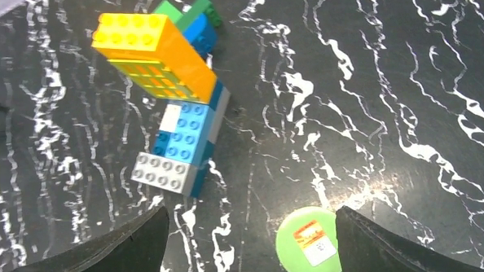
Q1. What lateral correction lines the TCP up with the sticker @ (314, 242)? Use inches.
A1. Approximately 1.6 inches to the right.

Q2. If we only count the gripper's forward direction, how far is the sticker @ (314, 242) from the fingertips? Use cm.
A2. Still 1.8 centimeters.

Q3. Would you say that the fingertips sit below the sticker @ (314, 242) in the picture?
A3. No.

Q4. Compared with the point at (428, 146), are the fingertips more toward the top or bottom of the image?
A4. The fingertips are nearer the bottom of the image than the point at (428, 146).

